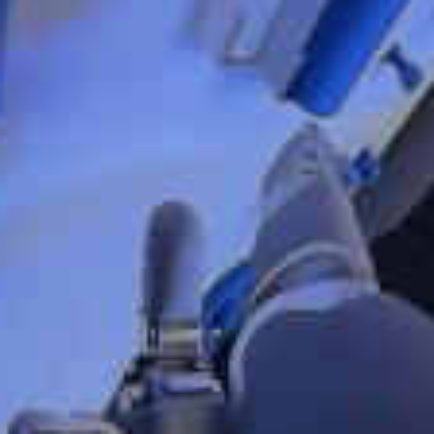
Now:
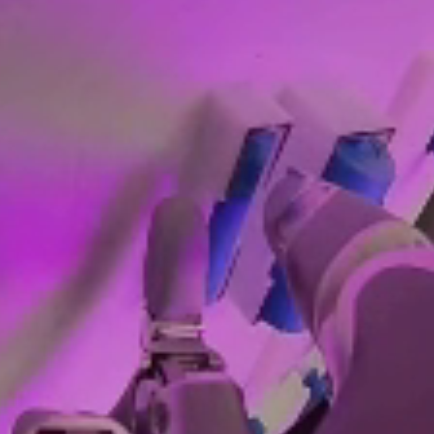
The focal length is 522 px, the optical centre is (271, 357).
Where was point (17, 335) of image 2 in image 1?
[81, 25]
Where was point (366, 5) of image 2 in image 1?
out of view
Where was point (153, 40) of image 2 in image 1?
out of view
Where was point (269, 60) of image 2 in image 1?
out of view
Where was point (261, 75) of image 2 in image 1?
out of view
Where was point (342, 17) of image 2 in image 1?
out of view
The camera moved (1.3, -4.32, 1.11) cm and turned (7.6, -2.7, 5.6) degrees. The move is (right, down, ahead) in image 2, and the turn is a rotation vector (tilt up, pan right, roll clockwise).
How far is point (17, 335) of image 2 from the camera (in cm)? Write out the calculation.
In image 1: (81, 25)
Lens distortion: too large to triangulate
Estimated depth ≈ 11.9 cm
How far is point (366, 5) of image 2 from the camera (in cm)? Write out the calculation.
In image 1: out of view, so can't triangulate
Estimated depth ≈ 14.3 cm
